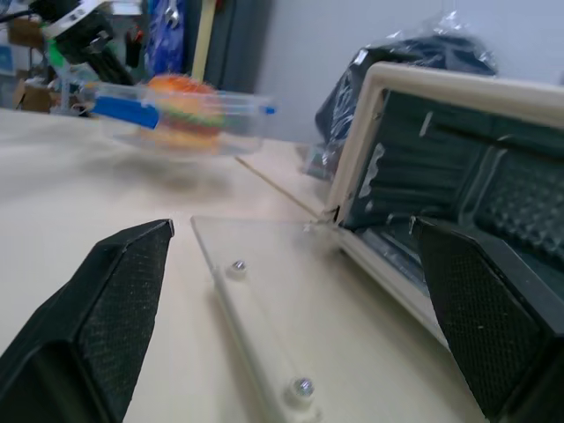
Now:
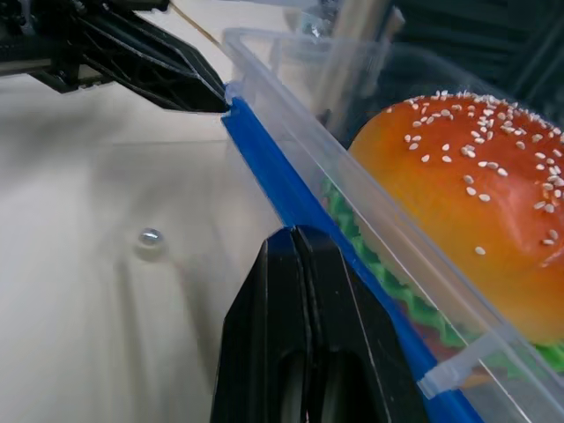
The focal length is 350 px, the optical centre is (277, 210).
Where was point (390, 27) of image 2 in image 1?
[374, 157]
